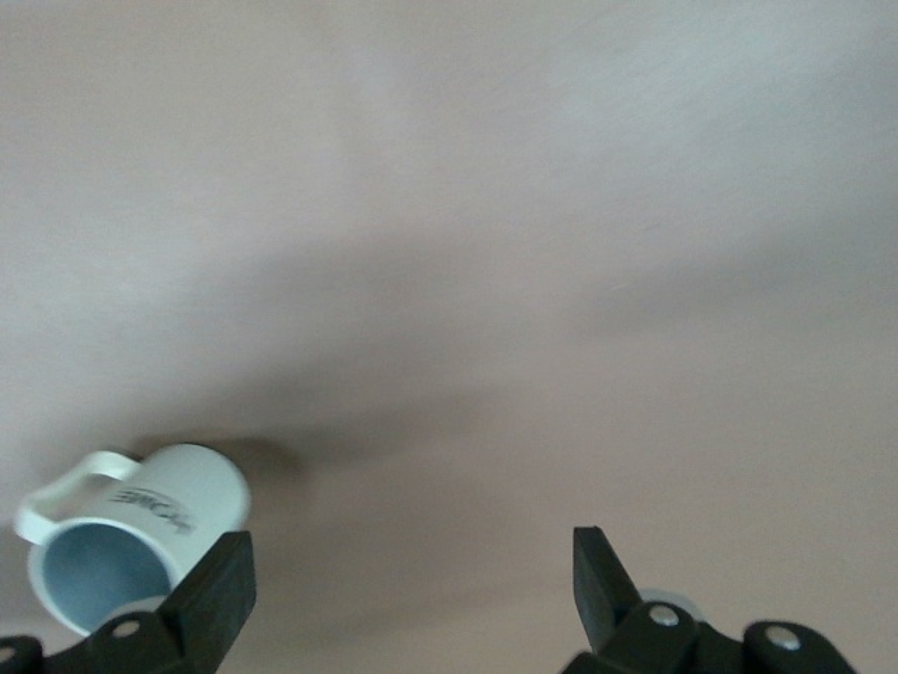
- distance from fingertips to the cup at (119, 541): 22.8 centimeters
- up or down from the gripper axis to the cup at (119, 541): down
